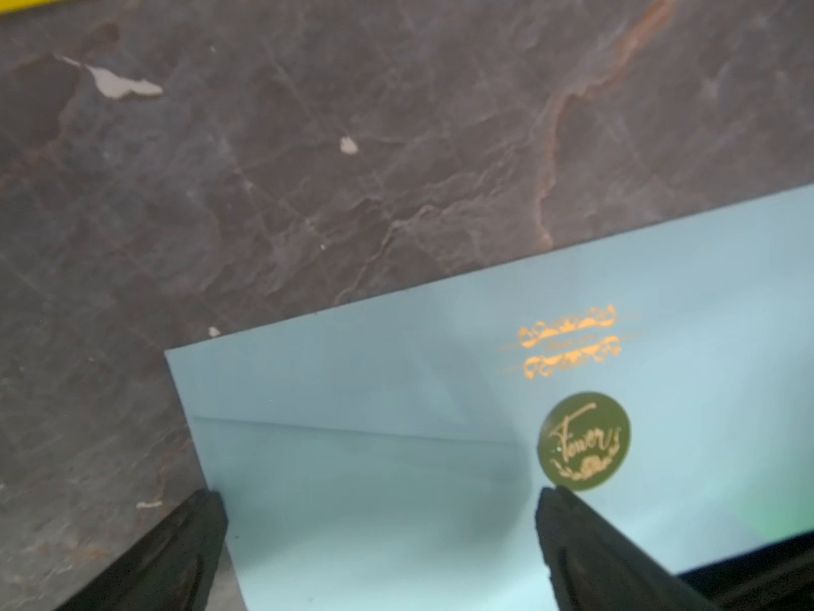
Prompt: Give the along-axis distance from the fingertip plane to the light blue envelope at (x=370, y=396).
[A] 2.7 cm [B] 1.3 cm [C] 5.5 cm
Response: [B] 1.3 cm

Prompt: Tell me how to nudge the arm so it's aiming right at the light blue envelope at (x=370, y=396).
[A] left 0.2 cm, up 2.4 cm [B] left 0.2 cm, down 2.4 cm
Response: [A] left 0.2 cm, up 2.4 cm

